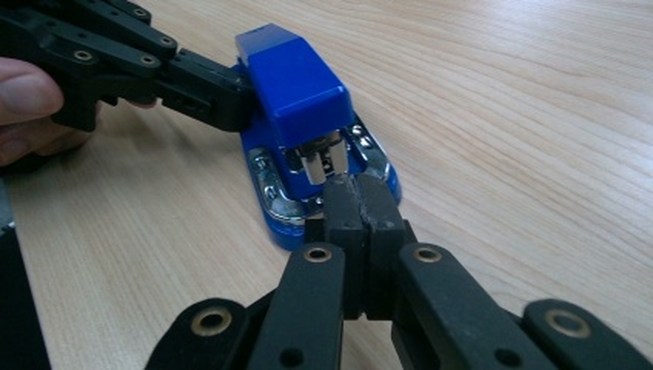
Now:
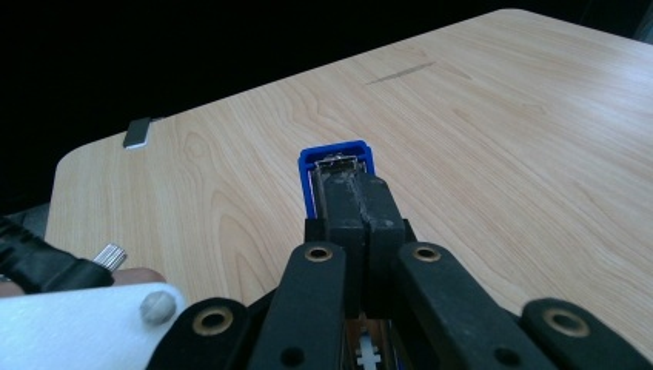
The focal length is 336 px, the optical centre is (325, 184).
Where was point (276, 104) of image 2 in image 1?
out of view
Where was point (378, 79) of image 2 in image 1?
out of view
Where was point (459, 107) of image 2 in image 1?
out of view
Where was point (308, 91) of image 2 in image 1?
out of view
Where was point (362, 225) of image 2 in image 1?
on the gripper
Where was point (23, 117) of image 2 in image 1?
out of view
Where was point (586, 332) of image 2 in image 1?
on the gripper
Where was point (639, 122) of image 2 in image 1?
out of view
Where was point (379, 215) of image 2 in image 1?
on the gripper
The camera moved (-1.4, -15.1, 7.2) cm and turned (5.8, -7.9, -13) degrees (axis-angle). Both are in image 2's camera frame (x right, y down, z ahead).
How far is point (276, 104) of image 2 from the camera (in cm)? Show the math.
In image 1: out of view, so can't triangulate
Depth by eye ≈ 35.0 cm
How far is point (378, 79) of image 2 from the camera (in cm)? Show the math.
In image 1: out of view, so can't triangulate
Depth by eye ≈ 36.4 cm
